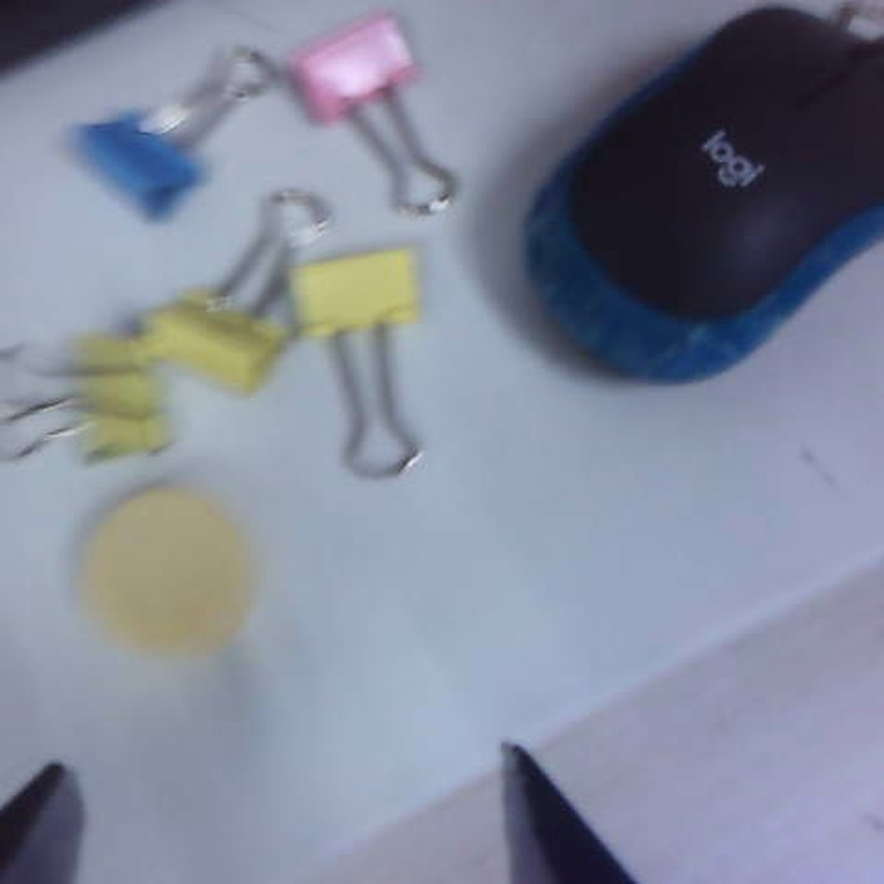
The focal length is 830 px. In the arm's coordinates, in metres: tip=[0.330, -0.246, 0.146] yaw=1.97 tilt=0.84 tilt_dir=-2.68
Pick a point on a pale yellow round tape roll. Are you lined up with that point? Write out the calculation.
Pale yellow round tape roll: at (166, 573)
Where the gripper would land, going straight down: (345, 761)
Gap right in the picture ≈ -0.035 m
Gap up in the picture ≈ 0.034 m
Picture right, in the arm's axes = (cos(yaw), sin(yaw)) = (cos(1.97), sin(1.97)) = (-0.389, 0.921)
Picture up, in the arm's axes = (-sin(yaw), cos(yaw)) = (-0.921, -0.389)
Move = gap right * picture right + gap up * picture up = -0.035 * (-0.389, 0.921) + 0.034 * (-0.921, -0.389) = (-0.018, -0.045) m
Goal = tip + move = (0.330, -0.246) + (-0.018, -0.045) = (0.312, -0.291) m
Distance to move = sqrt((-0.018)^2 + (-0.045)^2) = 0.048 m
Lined up (within 0.02 m)? 0.048 >= 0.02, so no
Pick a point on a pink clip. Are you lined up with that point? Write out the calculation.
Pink clip: at (354, 63)
Where the gripper would land, going straight down: (345, 761)
Gap right in the picture ≈ -0.001 m
Gap up in the picture ≈ 0.157 m
Picture right, in the arm's axes = (cos(yaw), sin(yaw)) = (cos(1.97), sin(1.97)) = (-0.389, 0.921)
Picture up, in the arm's axes = (-sin(yaw), cos(yaw)) = (-0.921, -0.389)
Move = gap right * picture right + gap up * picture up = -0.001 * (-0.389, 0.921) + 0.157 * (-0.921, -0.389) = (-0.144, -0.062) m
Goal = tip + move = (0.330, -0.246) + (-0.144, -0.062) = (0.186, -0.308) m
Distance to move = sqrt((-0.144)^2 + (-0.062)^2) = 0.157 m
Lined up (within 0.02 m)? 0.157 >= 0.02, so no
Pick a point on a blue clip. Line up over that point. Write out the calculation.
Blue clip: at (137, 161)
Where the gripper would land, going straight down: (345, 761)
Gap right in the picture ≈ -0.050 m
Gap up in the picture ≈ 0.131 m
Picture right, in the arm's axes = (cos(yaw), sin(yaw)) = (cos(1.97), sin(1.97)) = (-0.389, 0.921)
Picture up, in the arm's axes = (-sin(yaw), cos(yaw)) = (-0.921, -0.389)
Move = gap right * picture right + gap up * picture up = -0.050 * (-0.389, 0.921) + 0.131 * (-0.921, -0.389) = (-0.101, -0.097) m
Goal = tip + move = (0.330, -0.246) + (-0.101, -0.097) = (0.229, -0.343) m
Distance to move = sqrt((-0.101)^2 + (-0.097)^2) = 0.140 m
Lined up before the move (within 0.02 m)? 0.140 >= 0.02, so no
